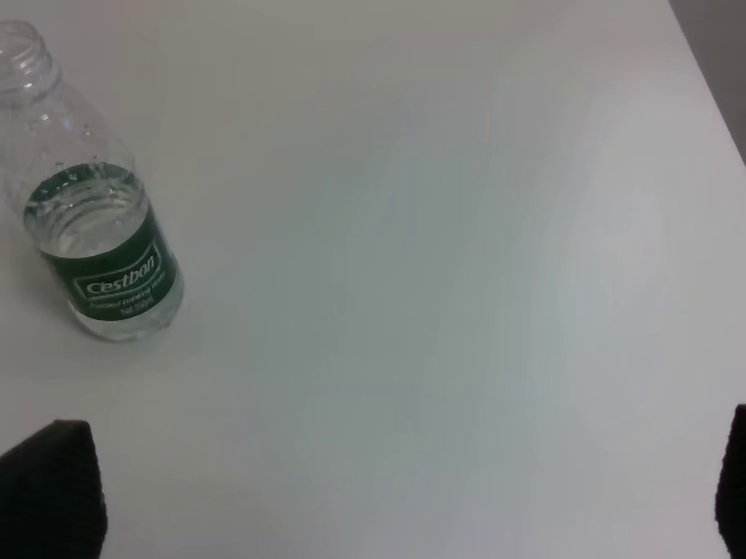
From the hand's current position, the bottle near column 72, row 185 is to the left.
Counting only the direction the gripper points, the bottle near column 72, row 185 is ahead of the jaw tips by 23.0 centimeters.
